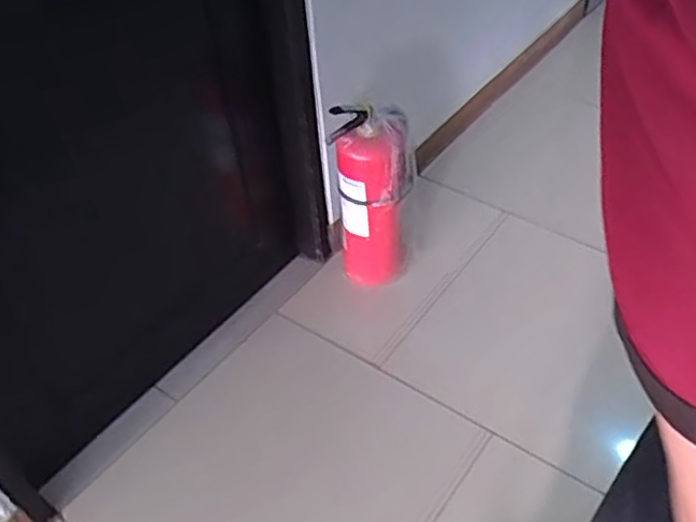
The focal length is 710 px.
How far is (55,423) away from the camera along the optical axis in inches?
55.90

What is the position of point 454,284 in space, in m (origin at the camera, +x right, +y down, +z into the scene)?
(0.255, 0.055, 1.672)

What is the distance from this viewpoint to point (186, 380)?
5.058 ft

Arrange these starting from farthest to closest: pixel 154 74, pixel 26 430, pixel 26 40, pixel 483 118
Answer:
pixel 483 118 > pixel 26 430 > pixel 154 74 > pixel 26 40

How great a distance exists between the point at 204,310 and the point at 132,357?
185 millimetres

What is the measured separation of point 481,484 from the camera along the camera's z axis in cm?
131.9

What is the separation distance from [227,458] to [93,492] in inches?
10.27

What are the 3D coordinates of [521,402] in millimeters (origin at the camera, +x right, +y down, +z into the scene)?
(396, 322, 1587)

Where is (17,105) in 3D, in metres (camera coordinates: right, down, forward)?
(-0.483, -0.228, 1.074)

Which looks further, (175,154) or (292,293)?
(292,293)

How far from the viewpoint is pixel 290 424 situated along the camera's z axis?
1528 millimetres

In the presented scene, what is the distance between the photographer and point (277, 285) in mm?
1690

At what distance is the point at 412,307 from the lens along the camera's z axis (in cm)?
162.8

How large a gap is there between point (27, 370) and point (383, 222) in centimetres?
74.8

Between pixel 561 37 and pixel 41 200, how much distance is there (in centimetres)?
182.7

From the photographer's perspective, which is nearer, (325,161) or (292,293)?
(325,161)

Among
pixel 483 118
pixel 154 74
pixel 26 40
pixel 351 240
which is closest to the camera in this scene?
pixel 26 40

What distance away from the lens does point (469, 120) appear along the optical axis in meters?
2.113

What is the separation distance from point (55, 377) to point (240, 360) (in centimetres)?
37.4

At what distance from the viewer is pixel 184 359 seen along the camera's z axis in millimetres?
1567

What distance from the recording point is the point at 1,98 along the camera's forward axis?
1039 millimetres

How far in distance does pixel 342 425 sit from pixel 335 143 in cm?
60.7
